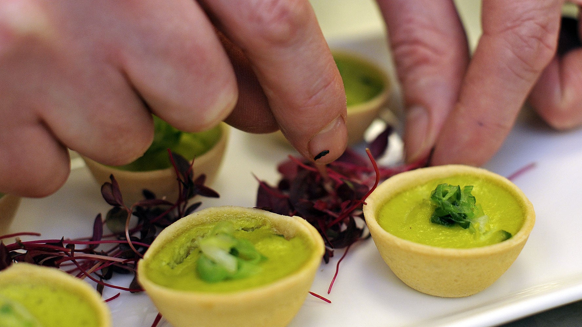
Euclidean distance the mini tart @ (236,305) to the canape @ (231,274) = 1 centimetre
